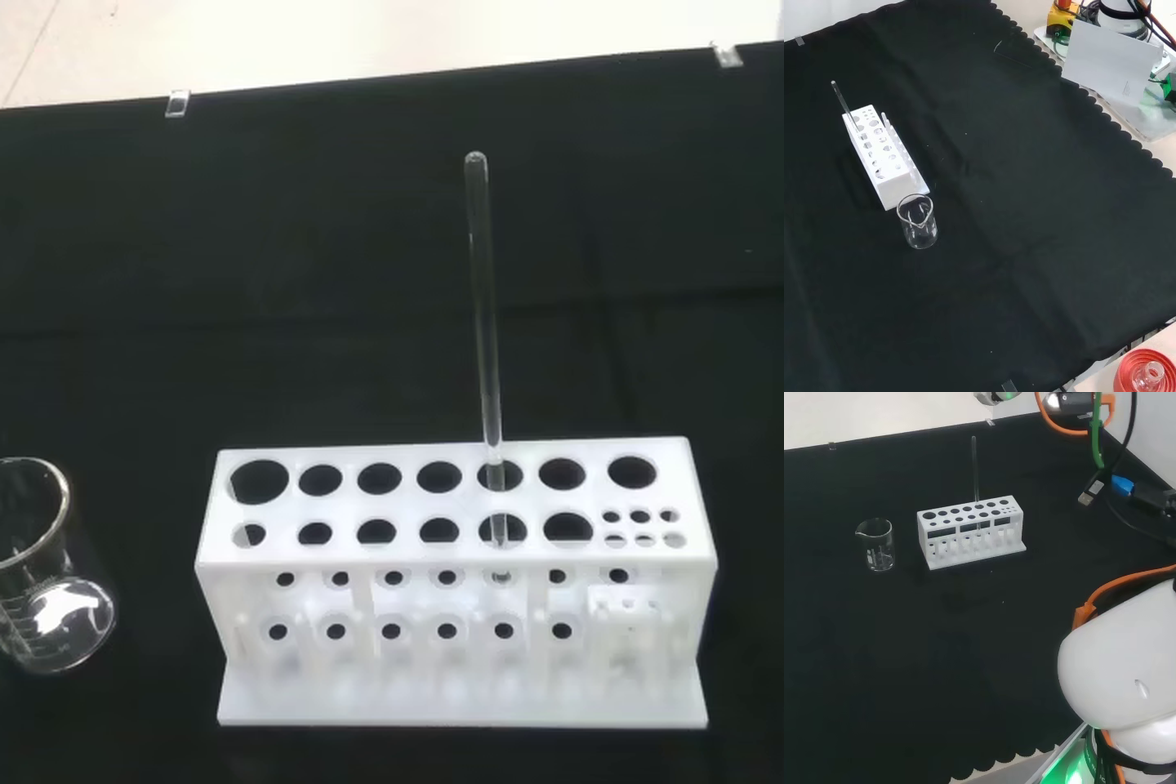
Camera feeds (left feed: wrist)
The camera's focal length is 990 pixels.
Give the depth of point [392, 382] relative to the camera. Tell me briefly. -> Somewhere near 648 mm.
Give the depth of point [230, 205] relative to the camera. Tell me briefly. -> Somewhere near 815 mm.
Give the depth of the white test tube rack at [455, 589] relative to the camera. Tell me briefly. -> Somewhere near 517 mm.
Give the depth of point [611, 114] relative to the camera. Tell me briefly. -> Somewhere near 862 mm.
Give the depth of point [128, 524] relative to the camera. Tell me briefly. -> Somewhere near 581 mm.
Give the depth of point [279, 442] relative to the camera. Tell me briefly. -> Somewhere near 617 mm.
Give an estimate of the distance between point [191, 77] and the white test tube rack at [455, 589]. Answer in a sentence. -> My estimate is 2170 mm.
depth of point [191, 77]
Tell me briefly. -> Roughly 2434 mm from the viewpoint.
